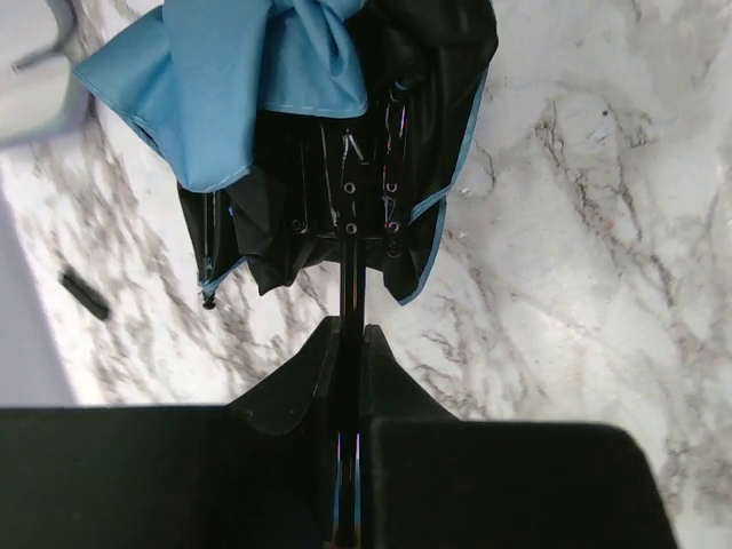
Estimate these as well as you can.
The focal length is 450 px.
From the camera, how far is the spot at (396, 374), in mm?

Around 98 millimeters.

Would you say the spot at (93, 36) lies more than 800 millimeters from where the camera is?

No.

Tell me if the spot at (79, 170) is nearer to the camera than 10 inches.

No.

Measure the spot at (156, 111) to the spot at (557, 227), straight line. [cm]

Looks like 22.8 centimeters.

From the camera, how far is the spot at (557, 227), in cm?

Approximately 26.5 centimeters.

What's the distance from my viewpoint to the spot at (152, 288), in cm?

I'd estimate 44.4 centimeters.

